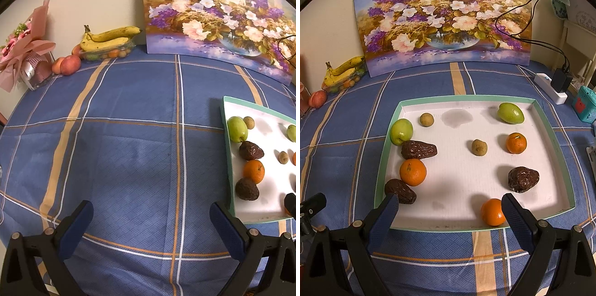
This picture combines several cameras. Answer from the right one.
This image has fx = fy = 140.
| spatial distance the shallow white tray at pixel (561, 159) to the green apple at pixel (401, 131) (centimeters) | 27.1 |
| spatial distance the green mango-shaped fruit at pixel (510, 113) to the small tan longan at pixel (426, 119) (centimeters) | 14.8 |
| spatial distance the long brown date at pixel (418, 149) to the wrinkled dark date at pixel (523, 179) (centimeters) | 15.2 |
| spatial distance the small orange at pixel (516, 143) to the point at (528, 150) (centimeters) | 4.5 |
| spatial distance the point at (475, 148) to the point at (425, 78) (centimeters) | 25.9 |
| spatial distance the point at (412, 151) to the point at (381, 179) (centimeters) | 6.3 |
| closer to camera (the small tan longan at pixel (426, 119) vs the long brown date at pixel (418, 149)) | long brown date |
